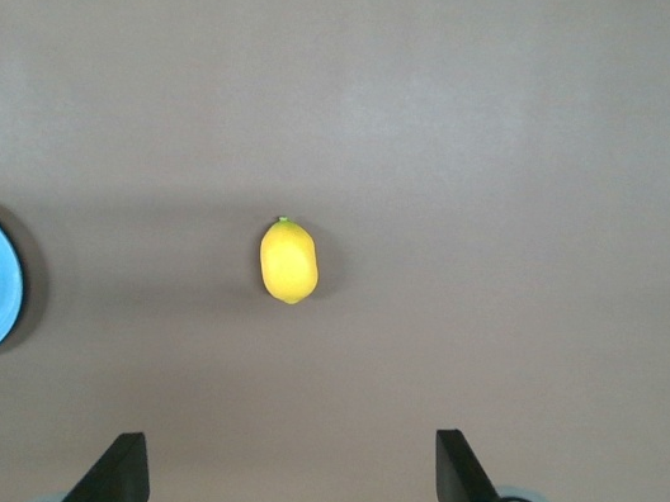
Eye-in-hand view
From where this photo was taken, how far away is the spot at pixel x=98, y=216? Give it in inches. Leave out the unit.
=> 21.4
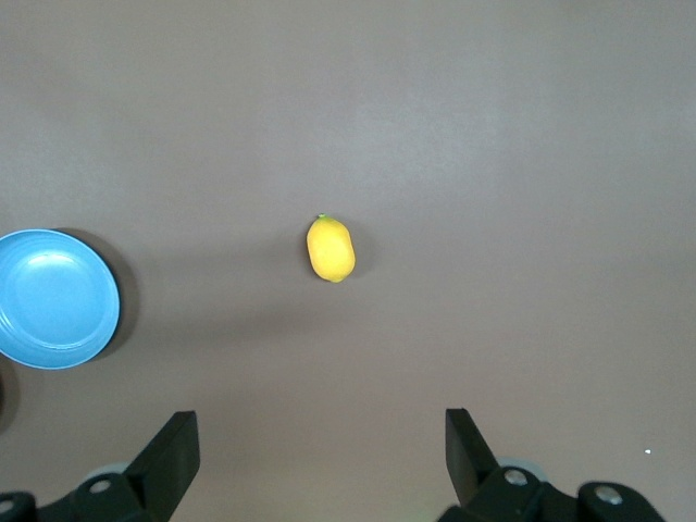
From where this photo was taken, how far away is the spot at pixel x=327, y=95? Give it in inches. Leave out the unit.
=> 22.0
